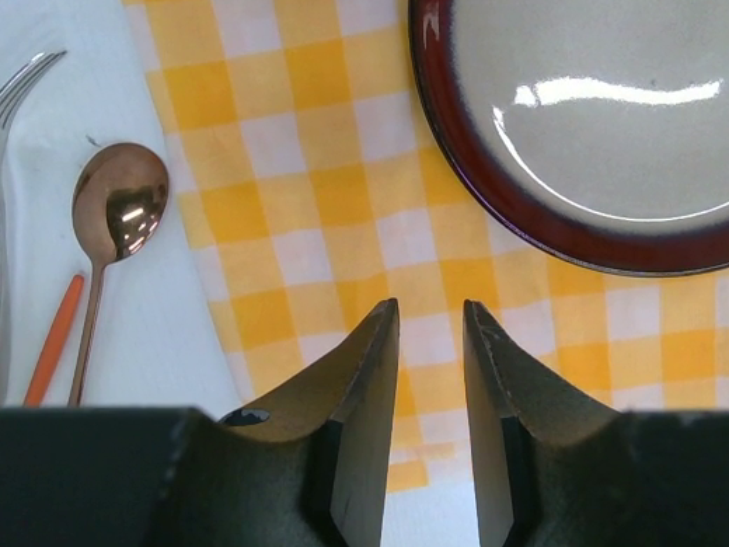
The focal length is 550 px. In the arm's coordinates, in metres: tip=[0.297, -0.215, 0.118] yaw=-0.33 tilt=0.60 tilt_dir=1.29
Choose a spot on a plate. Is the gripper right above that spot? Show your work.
Plate: pixel (658, 56)
Spot straight below the gripper: (439, 222)
Gap right in the image ~ 0.087 m
Gap up in the image ~ 0.070 m
Image right, in the arm's axes = (cos(yaw), sin(yaw)) = (cos(-0.33), sin(-0.33)) = (0.946, -0.324)
Image up, in the arm's axes = (-sin(yaw), cos(yaw)) = (0.324, 0.946)
Move = gap right * image right + gap up * image up = 0.087 * (0.946, -0.324) + 0.070 * (0.324, 0.946) = (0.105, 0.038) m
New position = tip + move = (0.297, -0.215) + (0.105, 0.038) = (0.402, -0.177) m
Length of the move = sqrt(0.105**2 + 0.038**2) = 0.112 m
Lined up (within 0.02 m)? 0.112 >= 0.02, so no
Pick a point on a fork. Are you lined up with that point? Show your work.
Fork: pixel (0, 183)
Spot straight below the gripper: (439, 222)
Gap right in the image ~ -0.205 m
Gap up in the image ~ 0.016 m
Image right, in the arm's axes = (cos(yaw), sin(yaw)) = (cos(-0.33), sin(-0.33)) = (0.946, -0.324)
Image up, in the arm's axes = (-sin(yaw), cos(yaw)) = (0.324, 0.946)
Move = gap right * image right + gap up * image up = -0.205 * (0.946, -0.324) + 0.016 * (0.324, 0.946) = (-0.189, 0.082) m
New position = tip + move = (0.297, -0.215) + (-0.189, 0.082) = (0.108, -0.133) m
Length of the move = sqrt((-0.189)**2 + 0.082**2) = 0.206 m
Lined up (within 0.02 m)? 0.206 >= 0.02, so no
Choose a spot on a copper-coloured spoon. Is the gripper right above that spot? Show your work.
Copper-coloured spoon: pixel (118, 204)
Spot straight below the gripper: (439, 222)
Gap right in the image ~ -0.147 m
Gap up in the image ~ 0.008 m
Image right, in the arm's axes = (cos(yaw), sin(yaw)) = (cos(-0.33), sin(-0.33)) = (0.946, -0.324)
Image up, in the arm's axes = (-sin(yaw), cos(yaw)) = (0.324, 0.946)
Move = gap right * image right + gap up * image up = -0.147 * (0.946, -0.324) + 0.008 * (0.324, 0.946) = (-0.136, 0.055) m
New position = tip + move = (0.297, -0.215) + (-0.136, 0.055) = (0.161, -0.160) m
Length of the move = sqrt((-0.136)**2 + 0.055**2) = 0.147 m
Lined up (within 0.02 m)? 0.147 >= 0.02, so no
